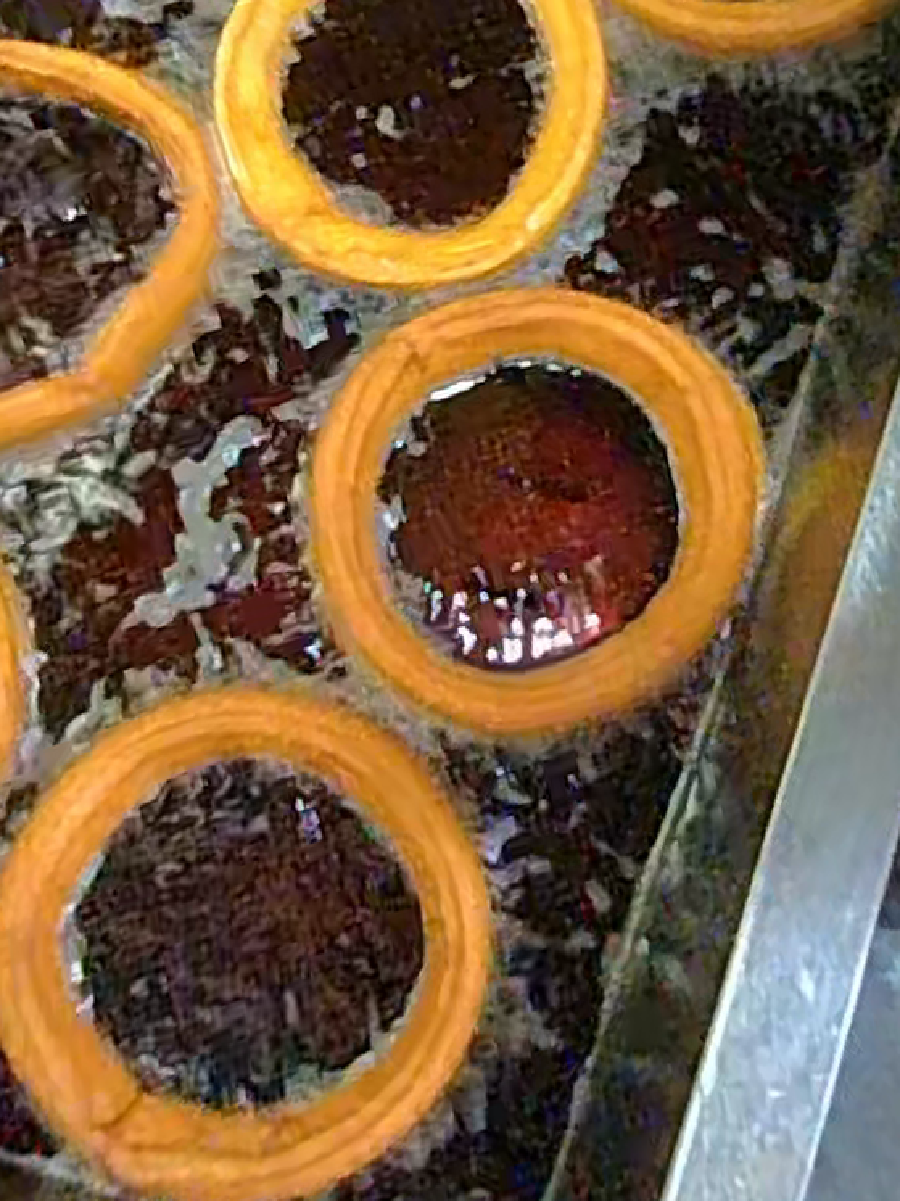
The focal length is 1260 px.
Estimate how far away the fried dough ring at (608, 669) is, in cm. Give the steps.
Edge pixels: (304, 501), (763, 501)
True size ~ 19.3 cm
Size in the image = 763 - 304 = 459 px
Distance = focal length * true size / size in the image = 1260 * 19.3 / 459 = 53.0 cm
